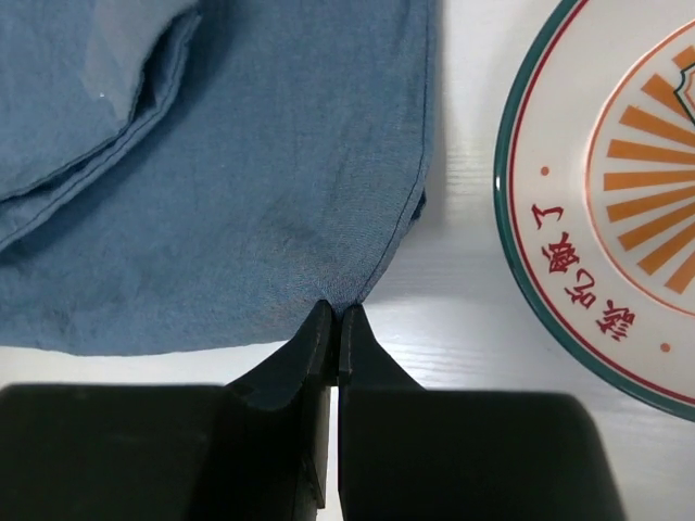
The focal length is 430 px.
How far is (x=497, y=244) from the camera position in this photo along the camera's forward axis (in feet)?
0.65

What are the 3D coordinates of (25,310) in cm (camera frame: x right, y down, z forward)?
(-21.5, 3.5, 27.4)

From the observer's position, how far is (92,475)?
2.9 centimetres

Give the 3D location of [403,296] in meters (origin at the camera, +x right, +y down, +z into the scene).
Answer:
(0.023, 0.020, 0.216)

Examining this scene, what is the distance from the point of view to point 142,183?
237 millimetres

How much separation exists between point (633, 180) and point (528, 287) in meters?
0.06

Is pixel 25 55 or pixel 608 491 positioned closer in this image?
pixel 608 491

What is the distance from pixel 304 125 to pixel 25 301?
22.2 cm

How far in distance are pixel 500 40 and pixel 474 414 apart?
187 mm

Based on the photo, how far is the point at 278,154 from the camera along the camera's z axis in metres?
0.21

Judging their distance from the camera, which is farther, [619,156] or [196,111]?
[196,111]

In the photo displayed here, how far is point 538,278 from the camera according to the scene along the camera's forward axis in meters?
0.18

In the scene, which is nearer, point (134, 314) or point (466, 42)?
point (466, 42)

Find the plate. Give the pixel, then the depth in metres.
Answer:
[608,195], 0.176 metres

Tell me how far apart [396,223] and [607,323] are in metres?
0.10

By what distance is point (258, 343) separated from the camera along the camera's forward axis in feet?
0.73

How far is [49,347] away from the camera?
0.28 m

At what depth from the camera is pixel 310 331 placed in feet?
0.37
